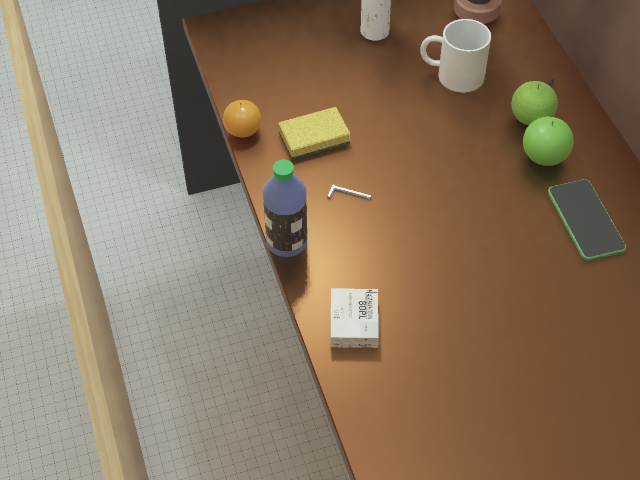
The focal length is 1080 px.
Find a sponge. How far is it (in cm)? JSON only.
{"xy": [314, 133], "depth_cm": 181.5}
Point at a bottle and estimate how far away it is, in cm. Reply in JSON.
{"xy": [285, 211], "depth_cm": 160.1}
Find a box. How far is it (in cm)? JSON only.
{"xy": [354, 318], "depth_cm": 158.7}
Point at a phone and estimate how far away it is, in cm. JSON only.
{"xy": [586, 220], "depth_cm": 172.3}
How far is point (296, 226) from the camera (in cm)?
163.8
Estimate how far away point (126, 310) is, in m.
2.59
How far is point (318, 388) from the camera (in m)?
1.56
